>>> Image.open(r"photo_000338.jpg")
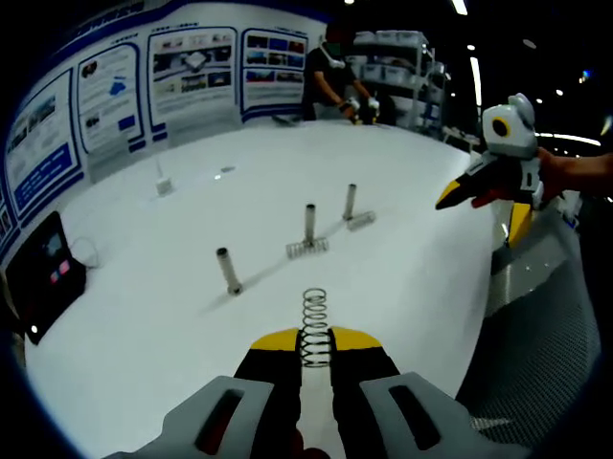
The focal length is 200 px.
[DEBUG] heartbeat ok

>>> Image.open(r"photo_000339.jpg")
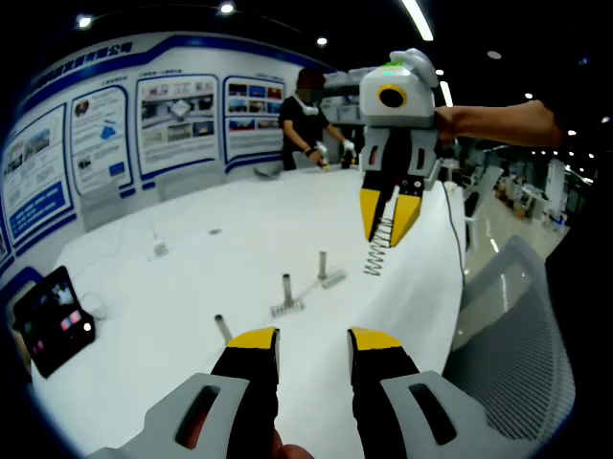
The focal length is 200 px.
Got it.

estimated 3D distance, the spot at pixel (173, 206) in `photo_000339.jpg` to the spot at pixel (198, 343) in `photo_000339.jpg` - 77.9 centimeters.
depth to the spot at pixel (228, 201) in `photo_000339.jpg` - 79.1 centimeters.
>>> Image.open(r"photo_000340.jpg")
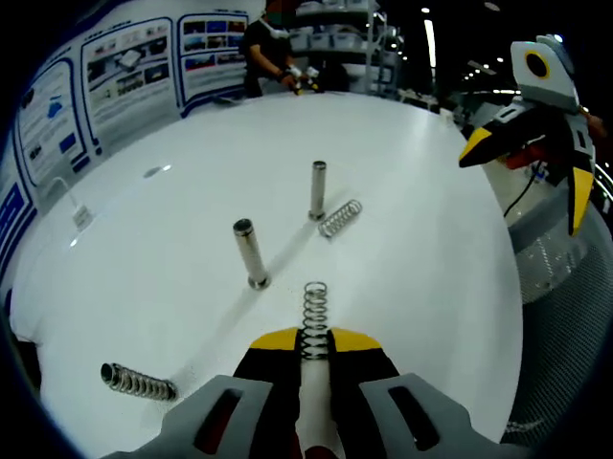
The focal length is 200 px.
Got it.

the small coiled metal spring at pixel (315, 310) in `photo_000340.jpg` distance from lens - 13.2 centimeters.
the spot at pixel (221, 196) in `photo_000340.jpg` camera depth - 22.8 centimeters.
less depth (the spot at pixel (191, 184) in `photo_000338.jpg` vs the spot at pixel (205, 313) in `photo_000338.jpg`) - The spot at pixel (205, 313) in `photo_000338.jpg`.
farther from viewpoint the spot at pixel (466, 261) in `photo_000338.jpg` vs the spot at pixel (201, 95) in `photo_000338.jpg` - The spot at pixel (201, 95) in `photo_000338.jpg`.
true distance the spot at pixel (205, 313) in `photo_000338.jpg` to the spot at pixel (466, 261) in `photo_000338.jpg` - 36.2 centimeters.
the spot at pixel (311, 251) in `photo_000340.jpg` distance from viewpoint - 17.0 centimeters.
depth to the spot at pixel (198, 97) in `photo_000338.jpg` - 146.8 centimeters.
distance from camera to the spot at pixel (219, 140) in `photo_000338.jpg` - 78.6 centimeters.
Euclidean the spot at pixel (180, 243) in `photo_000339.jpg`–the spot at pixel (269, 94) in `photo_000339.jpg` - 255.7 centimeters.
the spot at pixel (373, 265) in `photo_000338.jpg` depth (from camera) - 24.4 centimeters.
